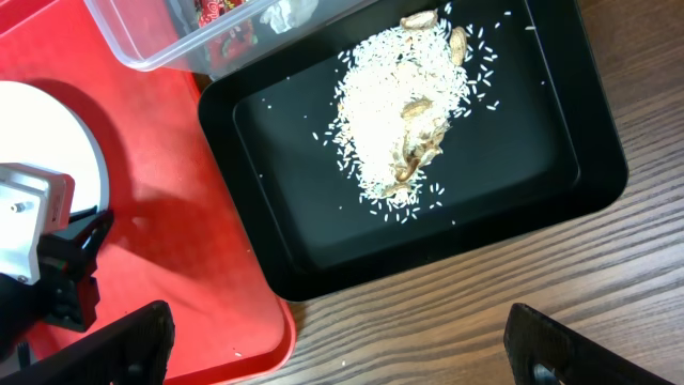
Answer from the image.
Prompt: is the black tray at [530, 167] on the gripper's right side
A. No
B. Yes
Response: B

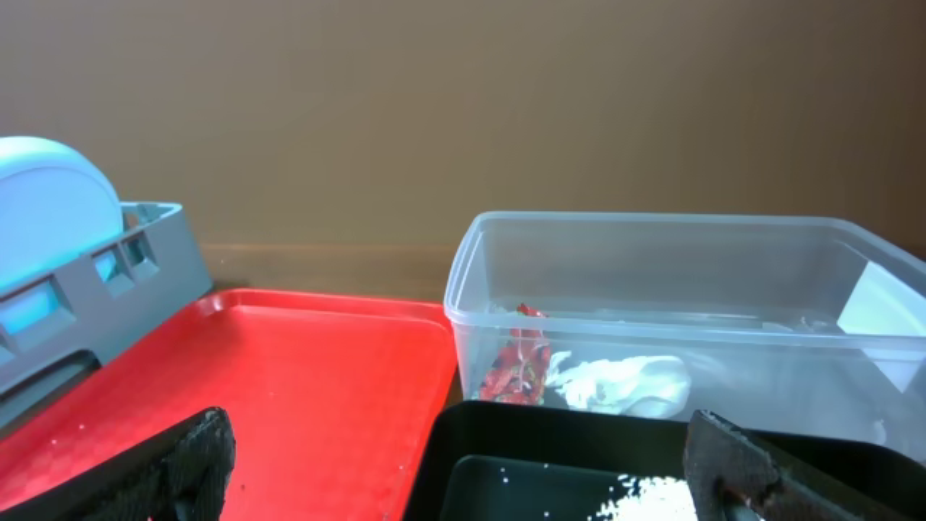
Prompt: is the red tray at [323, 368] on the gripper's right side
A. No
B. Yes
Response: A

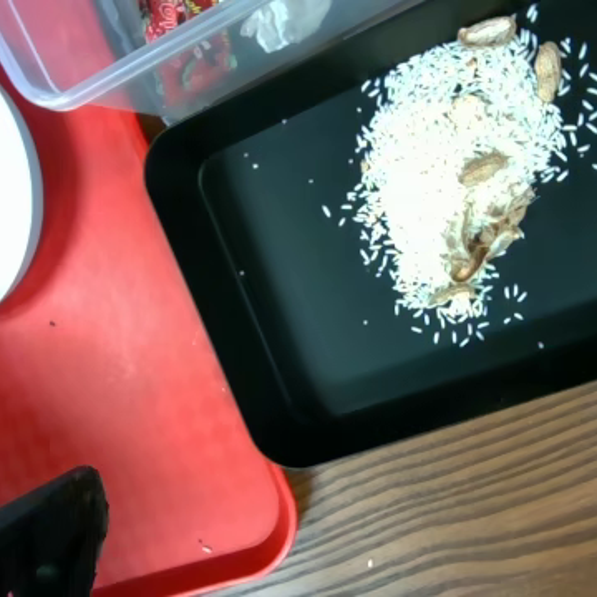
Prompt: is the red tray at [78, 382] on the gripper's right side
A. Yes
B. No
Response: B

